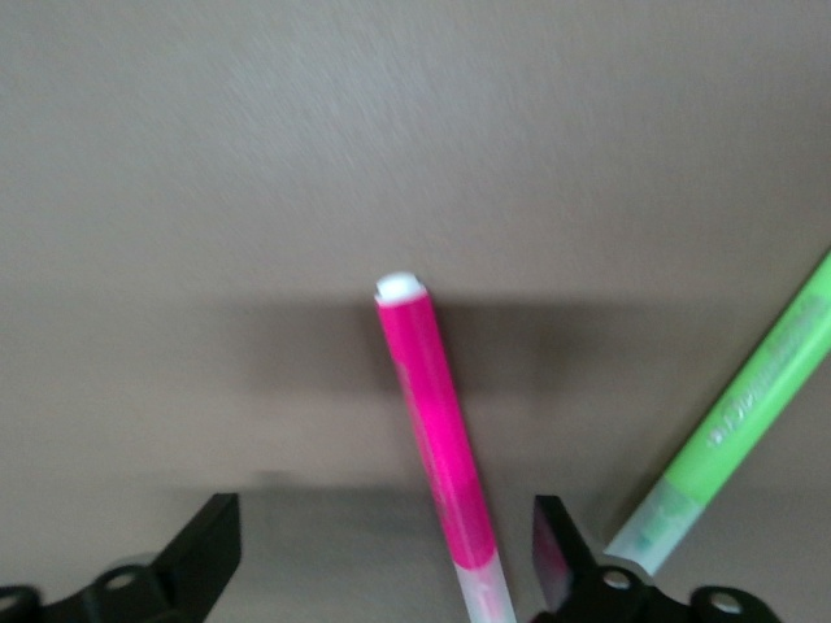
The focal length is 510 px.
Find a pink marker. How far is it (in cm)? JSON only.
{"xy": [439, 441], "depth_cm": 15.3}
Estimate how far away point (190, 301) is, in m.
0.149
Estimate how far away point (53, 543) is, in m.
0.166
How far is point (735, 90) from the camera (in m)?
0.137
